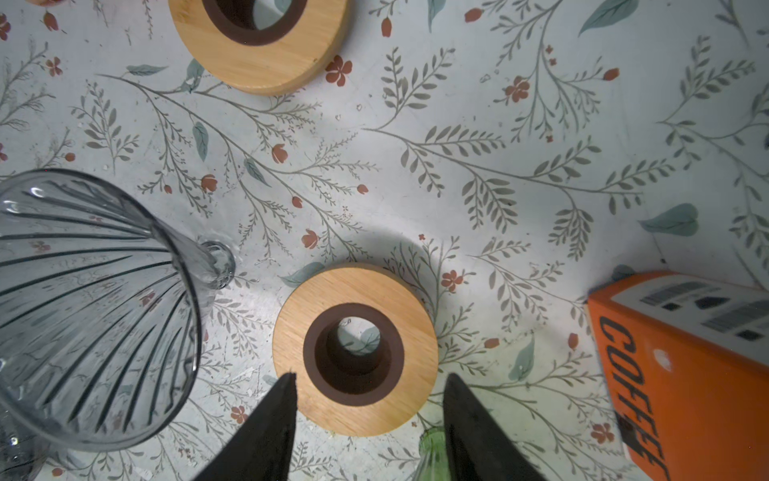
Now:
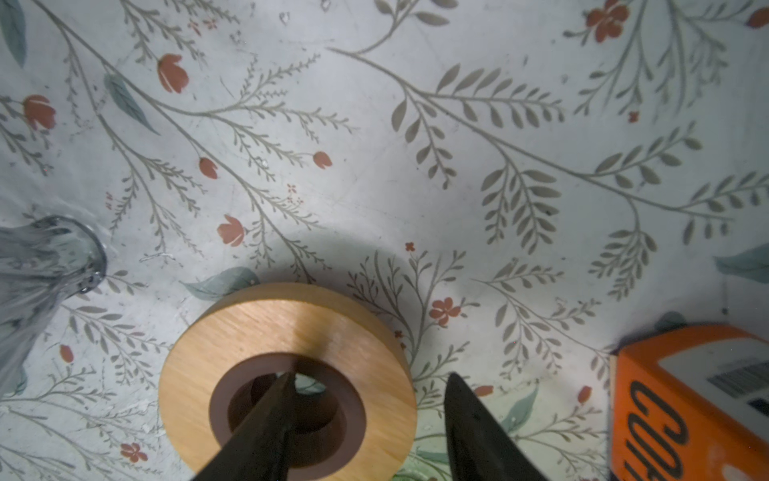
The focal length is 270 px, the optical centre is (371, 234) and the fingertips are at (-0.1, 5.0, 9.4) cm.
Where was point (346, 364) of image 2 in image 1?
[387, 308]
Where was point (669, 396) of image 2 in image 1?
[619, 317]
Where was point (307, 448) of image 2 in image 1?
[365, 382]
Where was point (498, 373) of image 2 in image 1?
[500, 327]
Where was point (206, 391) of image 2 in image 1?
[302, 335]
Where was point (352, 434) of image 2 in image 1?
[395, 363]
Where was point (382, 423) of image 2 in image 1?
[415, 352]
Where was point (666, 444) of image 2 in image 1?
[629, 358]
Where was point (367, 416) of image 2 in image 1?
[404, 347]
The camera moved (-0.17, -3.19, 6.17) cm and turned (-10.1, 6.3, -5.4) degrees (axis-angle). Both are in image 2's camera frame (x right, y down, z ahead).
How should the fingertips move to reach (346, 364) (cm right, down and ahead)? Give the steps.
In image 1: (387, 308)
Lens distortion: small
Without the rotation = (387, 308) rotated by (10.1, -6.3, 5.4) degrees = (353, 259)
Parallax in y = 259 - 364 = -105 px
Pixels from centre = 259 - 234 = 25 px
Depth = (focal length * move down - pixels from centre * move ahead) / parallax = (270 * (-3.19) - 25 * 6.17) / (-105) = (-861.3 - 154.25) / (-105) = -1015.55 / (-105) = 9.7 cm
Right of the camera: about -0.9 cm
Down from the camera: about 4.4 cm
From the fingertips = (right, down, depth) - fingertips = (-0.9, 4.4, 9.7) - (-0.1, 5.0, 9.4) = (-0.8, -0.6, 0.3) cm
Between the fingers? maybe
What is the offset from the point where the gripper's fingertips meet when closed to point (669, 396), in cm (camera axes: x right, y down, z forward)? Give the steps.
In image 1: (619, 317)
Lens distortion: small
Without the rotation = (619, 317) rotated by (10.1, -6.3, 5.4) degrees = (555, 281)
Parallax in y = 281 - 396 = -115 px
Pixels from centre = 281 - 234 = 47 px
Depth = (focal length * move down - pixels from centre * move ahead) / parallax = (270 * (-3.19) - 47 * 6.17) / (-115) = (-861.3 - 289.99) / (-115) = -1151.29 / (-115) = 10.0 cm
Right of the camera: about 11.1 cm
Down from the camera: about 5.6 cm
From the fingertips = (right, down, depth) - fingertips = (11.1, 5.6, 10.0) - (-0.1, 5.0, 9.4) = (11.2, 0.6, 0.6) cm
Between the fingers? no
